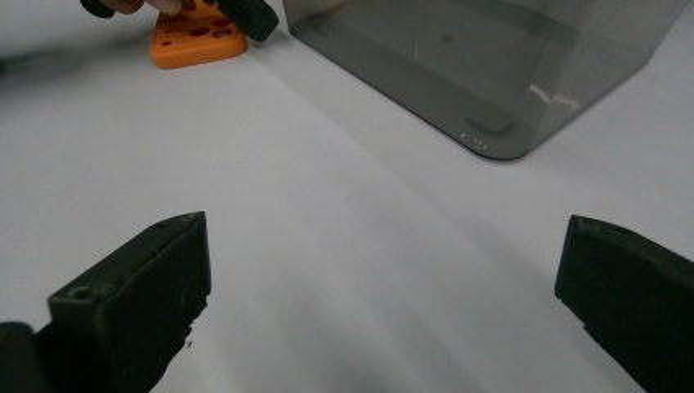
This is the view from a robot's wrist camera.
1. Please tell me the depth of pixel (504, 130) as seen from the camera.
20 cm
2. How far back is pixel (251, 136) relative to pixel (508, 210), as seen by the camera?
5 cm
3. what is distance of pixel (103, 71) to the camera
29 cm
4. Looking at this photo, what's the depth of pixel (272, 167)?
20 cm
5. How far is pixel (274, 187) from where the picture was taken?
19 cm
